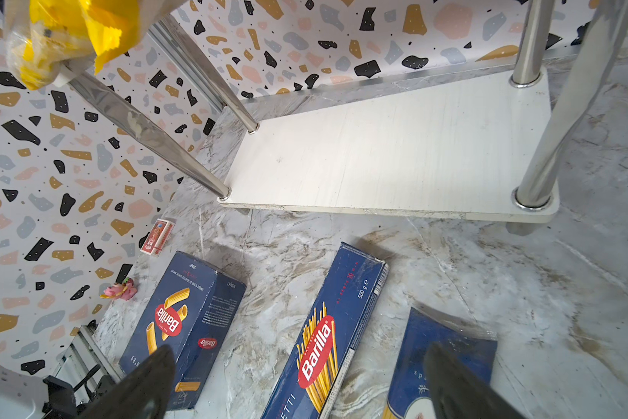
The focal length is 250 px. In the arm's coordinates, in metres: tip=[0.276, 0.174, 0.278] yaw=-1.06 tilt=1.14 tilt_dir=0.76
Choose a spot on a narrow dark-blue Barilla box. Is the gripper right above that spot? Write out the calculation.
Narrow dark-blue Barilla box: at (186, 320)
Going straight down, the gripper lands at: (406, 389)
Gap right in the image ~ -0.301 m
Gap up in the image ~ 0.084 m
Image right, in the arm's axes = (cos(yaw), sin(yaw)) = (cos(-1.06), sin(-1.06)) = (0.489, -0.872)
Image up, in the arm's axes = (-sin(yaw), cos(yaw)) = (0.872, 0.489)
Move = gap right * image right + gap up * image up = -0.301 * (0.489, -0.872) + 0.084 * (0.872, 0.489) = (-0.074, 0.304) m
Goal = tip + move = (0.276, 0.174) + (-0.074, 0.304) = (0.202, 0.478) m
Distance to move = sqrt((-0.074)**2 + 0.304**2) = 0.313 m
Lined up (within 0.02 m)? 0.313 >= 0.02, so no
